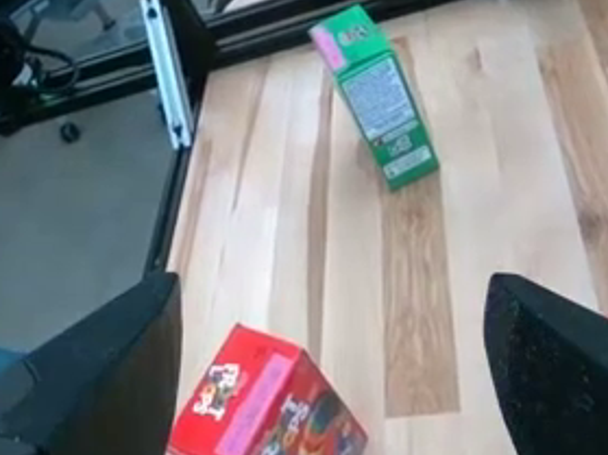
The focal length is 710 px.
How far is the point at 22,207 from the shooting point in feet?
7.29

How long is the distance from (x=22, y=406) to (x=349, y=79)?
43.2 cm

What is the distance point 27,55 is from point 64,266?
1224 millimetres

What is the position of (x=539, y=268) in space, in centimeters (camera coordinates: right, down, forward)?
(15.2, 2.6, 46.7)

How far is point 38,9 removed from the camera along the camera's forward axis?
223.7 centimetres

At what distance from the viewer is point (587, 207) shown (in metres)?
0.48

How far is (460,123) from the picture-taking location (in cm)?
57.2

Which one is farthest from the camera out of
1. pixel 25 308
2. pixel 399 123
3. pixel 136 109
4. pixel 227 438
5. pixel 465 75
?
pixel 136 109

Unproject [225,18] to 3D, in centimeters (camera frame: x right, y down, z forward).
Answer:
(-8.9, -23.7, 77.9)

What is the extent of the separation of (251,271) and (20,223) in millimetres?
1830

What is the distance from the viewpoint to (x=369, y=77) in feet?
1.56

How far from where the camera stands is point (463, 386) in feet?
1.43

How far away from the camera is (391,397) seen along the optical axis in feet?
1.48

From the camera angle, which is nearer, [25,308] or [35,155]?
[25,308]

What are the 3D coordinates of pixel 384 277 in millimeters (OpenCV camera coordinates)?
(56, 35, 507)

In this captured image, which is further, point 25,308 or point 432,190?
point 25,308

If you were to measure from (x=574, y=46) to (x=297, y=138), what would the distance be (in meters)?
0.24

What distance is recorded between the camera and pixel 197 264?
583 mm

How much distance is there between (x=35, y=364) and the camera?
7.3 cm

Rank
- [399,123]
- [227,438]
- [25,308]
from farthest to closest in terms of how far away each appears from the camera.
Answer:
[25,308] > [399,123] > [227,438]

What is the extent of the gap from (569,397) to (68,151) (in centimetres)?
241.1

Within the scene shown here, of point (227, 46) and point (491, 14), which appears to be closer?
point (491, 14)

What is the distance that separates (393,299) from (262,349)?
15.9 centimetres
